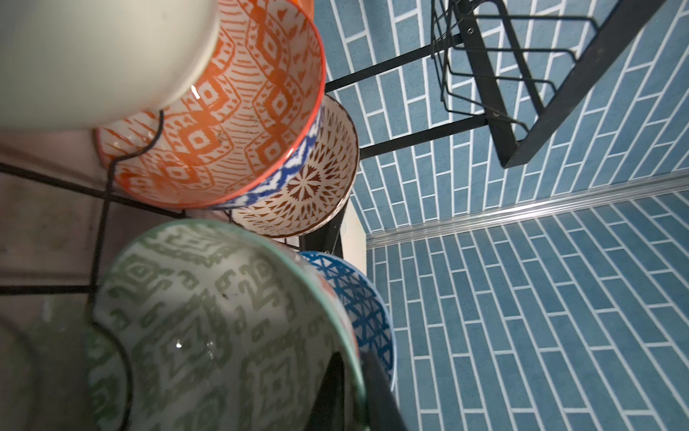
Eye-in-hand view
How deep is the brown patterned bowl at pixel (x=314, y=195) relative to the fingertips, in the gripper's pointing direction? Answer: 12.4 cm
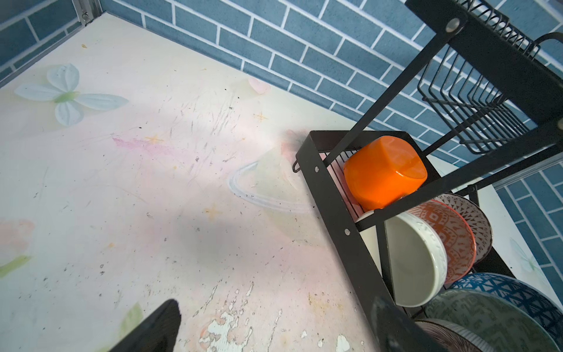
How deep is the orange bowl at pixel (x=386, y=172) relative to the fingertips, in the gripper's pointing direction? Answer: 19.9 cm
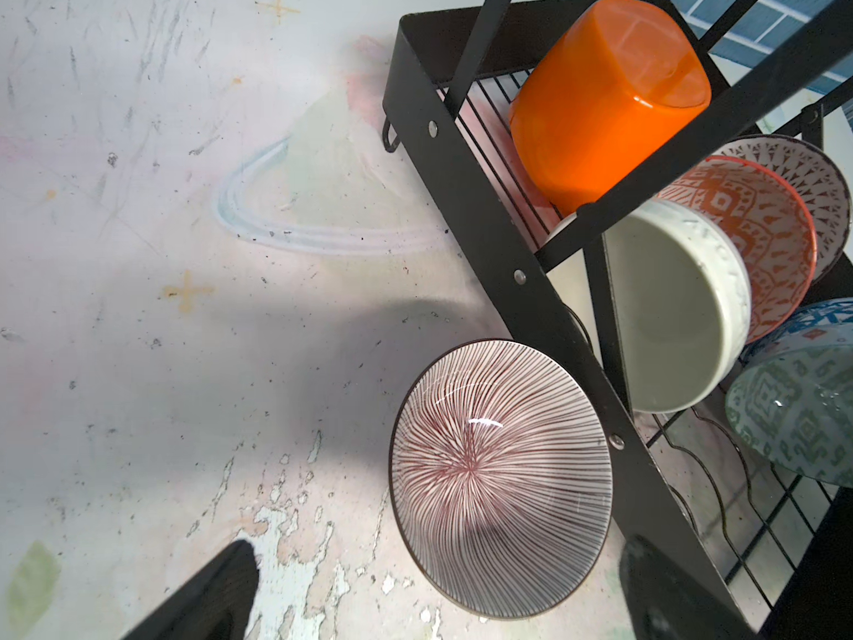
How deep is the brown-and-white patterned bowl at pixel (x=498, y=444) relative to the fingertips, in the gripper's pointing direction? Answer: 10.9 cm
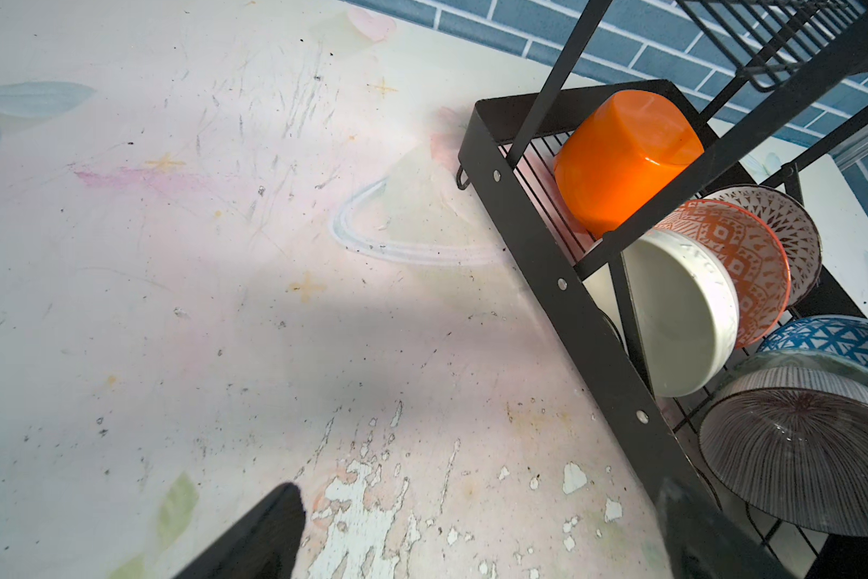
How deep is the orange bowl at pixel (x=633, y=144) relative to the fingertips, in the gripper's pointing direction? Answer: 21.8 cm
